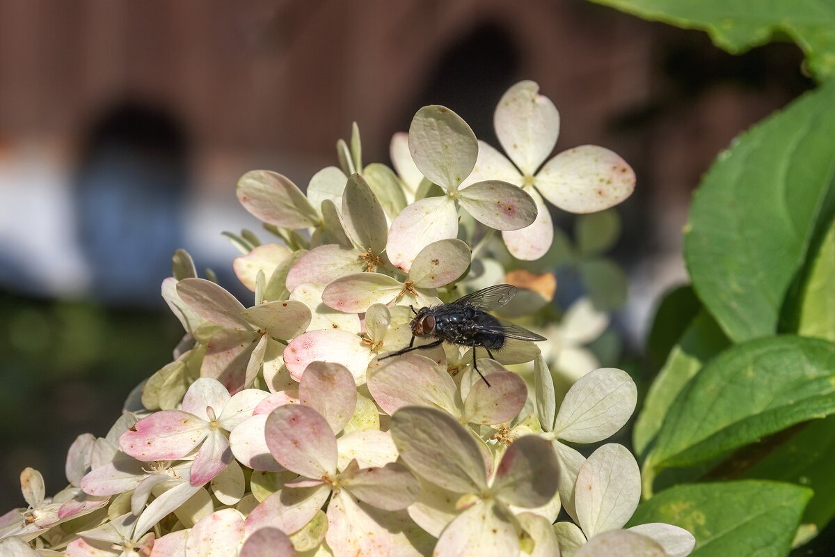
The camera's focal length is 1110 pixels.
<question>Looking at this picture, how long is the white petal at <438, 448> (inches)? Reply in plain English.</question>
<answer>It's about 0.4 inches long.</answer>
<question>How long is the fly please (inches)? Reply in plain English.</question>
<answer>close to 0.7 inches</answer>
<question>From this vantage point, how far off is the white petal at <438, 448> (inches)? Reply in plain English.</question>
<answer>Depth: 3.8 inches.</answer>
<question>If I drew a straight line from the white petal at <438, 448> to the fly at <468, 324>, how long would it be (inches)? Reply in plain English.</question>
<answer>Estimated: 0.7 inches.</answer>
<question>What's the distance to the fly from the camera position (inches)? Reply in plain English.</question>
<answer>The camera is 4.4 inches from the fly.</answer>
